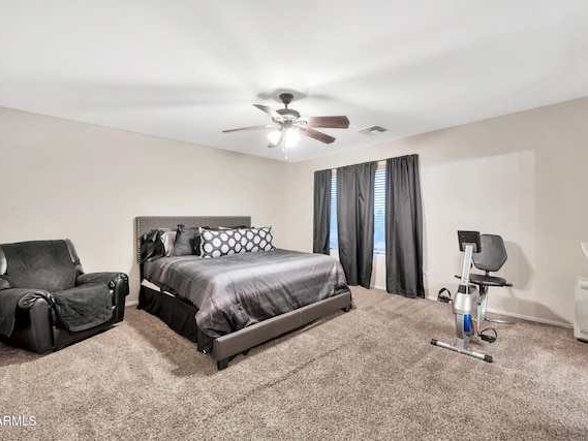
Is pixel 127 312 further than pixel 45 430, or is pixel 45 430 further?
pixel 127 312

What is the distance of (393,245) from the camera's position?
171 inches

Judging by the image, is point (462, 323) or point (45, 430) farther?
point (462, 323)

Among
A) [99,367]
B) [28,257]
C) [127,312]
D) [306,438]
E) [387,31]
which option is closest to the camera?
[306,438]

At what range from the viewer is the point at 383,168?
458 centimetres

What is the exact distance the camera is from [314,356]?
2415 mm

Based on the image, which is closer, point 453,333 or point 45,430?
point 45,430

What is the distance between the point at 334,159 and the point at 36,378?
477cm

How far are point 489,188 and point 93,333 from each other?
15.7ft

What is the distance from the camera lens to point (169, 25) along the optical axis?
180 centimetres

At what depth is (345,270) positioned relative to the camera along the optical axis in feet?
16.3

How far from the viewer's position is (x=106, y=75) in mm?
2401

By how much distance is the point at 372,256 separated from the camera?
4.68 meters

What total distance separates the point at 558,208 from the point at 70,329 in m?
5.03

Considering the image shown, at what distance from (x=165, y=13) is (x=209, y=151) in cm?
310

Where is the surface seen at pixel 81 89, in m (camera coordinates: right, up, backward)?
(-2.01, 1.24, -2.62)

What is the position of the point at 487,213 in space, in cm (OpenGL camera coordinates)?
(245, 9, -354)

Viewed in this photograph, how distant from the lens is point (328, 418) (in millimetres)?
1689

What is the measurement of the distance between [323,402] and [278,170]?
4.65 m

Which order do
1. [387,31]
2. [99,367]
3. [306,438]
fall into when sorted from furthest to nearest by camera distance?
[99,367] > [387,31] > [306,438]

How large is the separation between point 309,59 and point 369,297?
325 cm

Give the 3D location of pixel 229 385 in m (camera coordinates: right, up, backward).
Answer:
(-0.46, -1.20, -2.02)

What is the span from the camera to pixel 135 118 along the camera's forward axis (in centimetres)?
339
